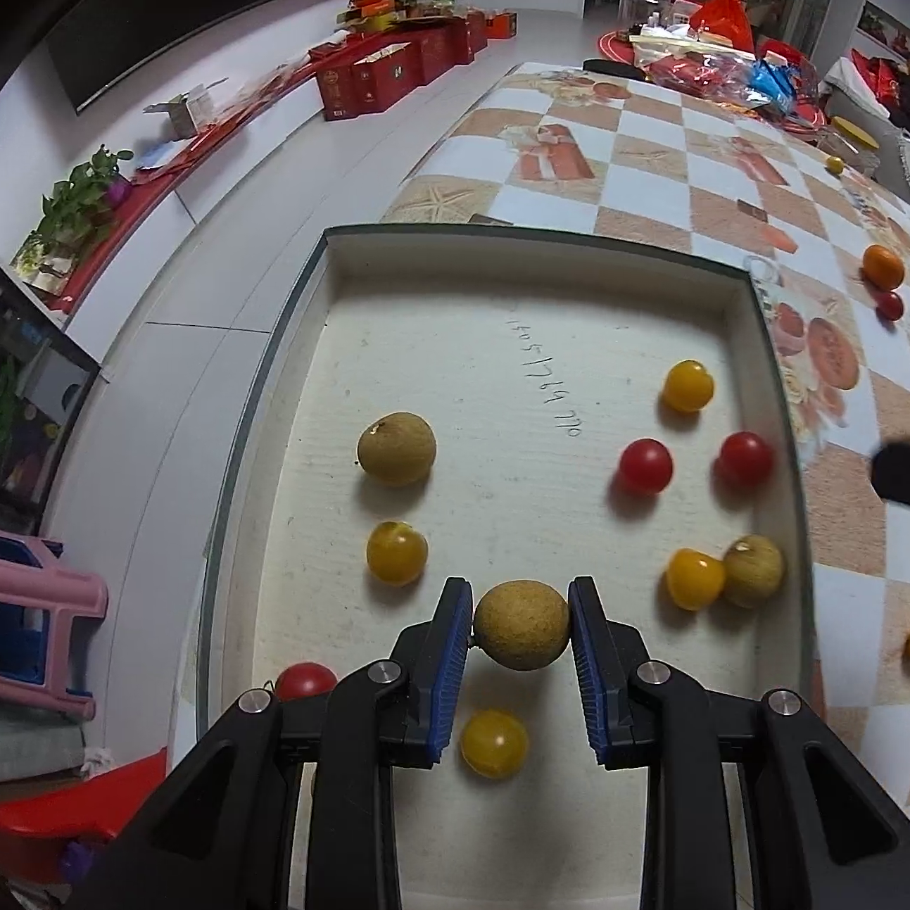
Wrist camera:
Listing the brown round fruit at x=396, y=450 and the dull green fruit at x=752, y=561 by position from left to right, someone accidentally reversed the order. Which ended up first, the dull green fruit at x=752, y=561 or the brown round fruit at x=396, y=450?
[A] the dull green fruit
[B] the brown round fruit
A
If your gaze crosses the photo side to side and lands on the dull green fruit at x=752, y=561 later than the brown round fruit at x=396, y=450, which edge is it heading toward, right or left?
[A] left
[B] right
B
